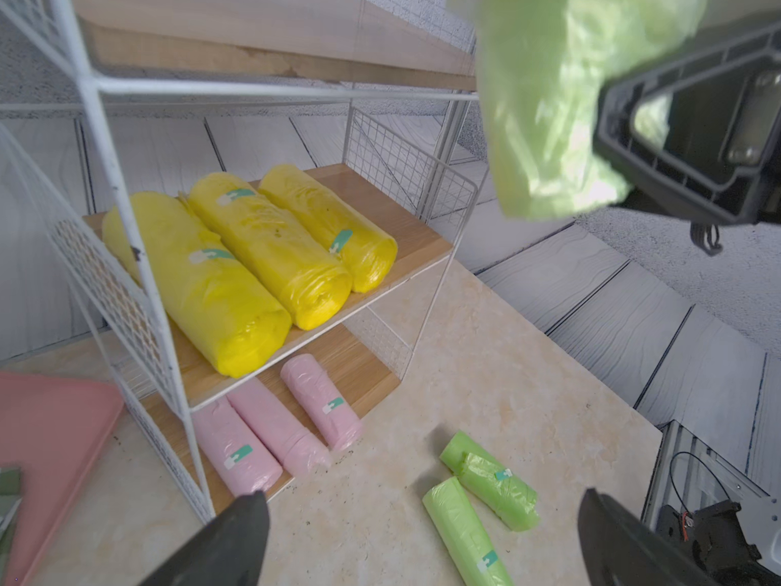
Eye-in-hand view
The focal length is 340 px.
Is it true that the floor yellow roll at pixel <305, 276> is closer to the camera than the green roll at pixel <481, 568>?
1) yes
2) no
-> 1
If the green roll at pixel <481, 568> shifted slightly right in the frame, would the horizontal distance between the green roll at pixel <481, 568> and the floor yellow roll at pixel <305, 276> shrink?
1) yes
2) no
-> 2
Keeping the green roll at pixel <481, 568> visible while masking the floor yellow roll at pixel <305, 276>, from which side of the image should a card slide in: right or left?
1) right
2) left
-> 2
